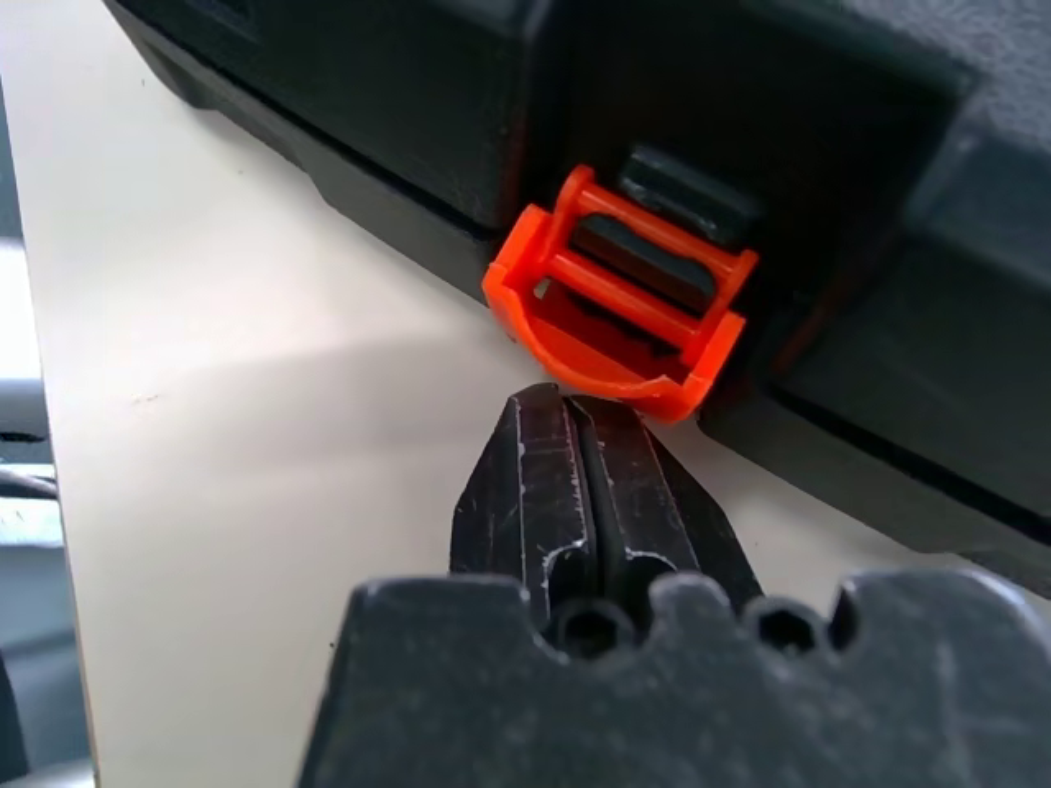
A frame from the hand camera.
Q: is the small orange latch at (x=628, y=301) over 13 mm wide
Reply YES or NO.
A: YES
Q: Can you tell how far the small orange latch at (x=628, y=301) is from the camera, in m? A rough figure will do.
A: 0.07 m
